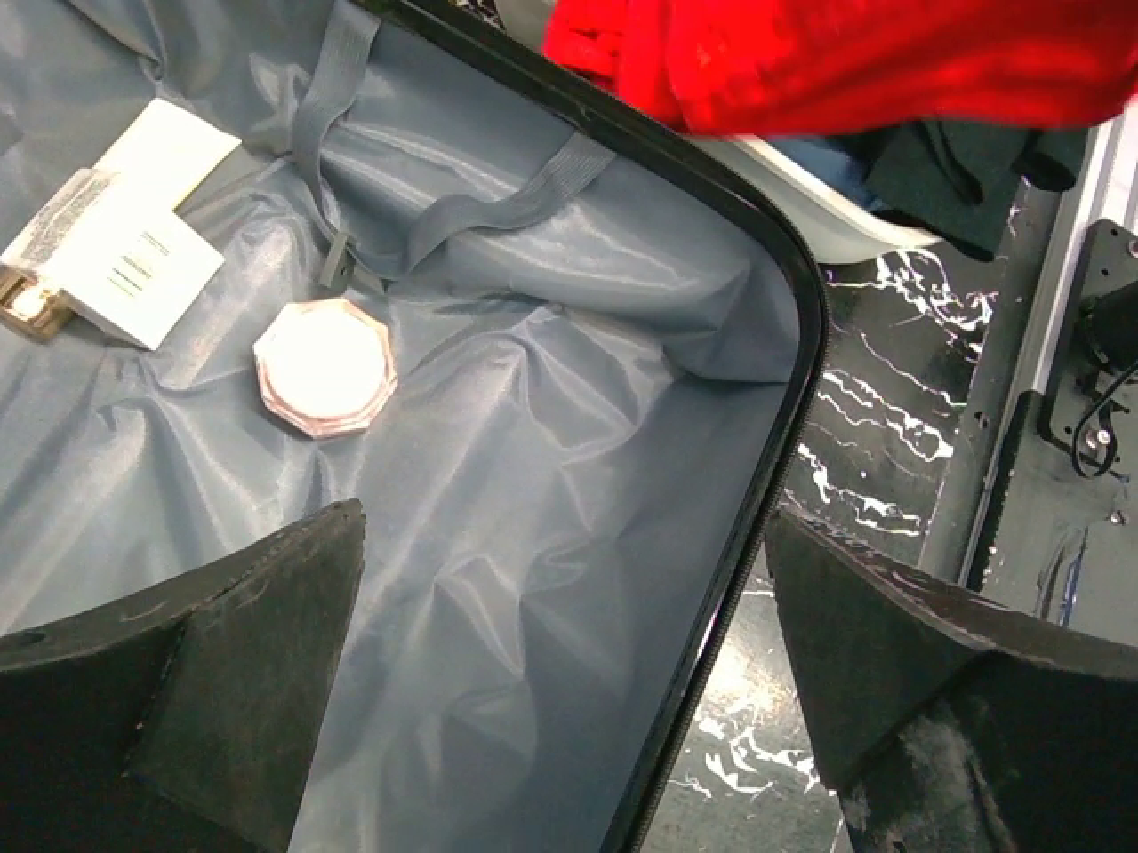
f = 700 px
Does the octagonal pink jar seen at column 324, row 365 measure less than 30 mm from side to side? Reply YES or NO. NO
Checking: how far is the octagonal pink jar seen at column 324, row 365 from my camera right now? 33.5 cm
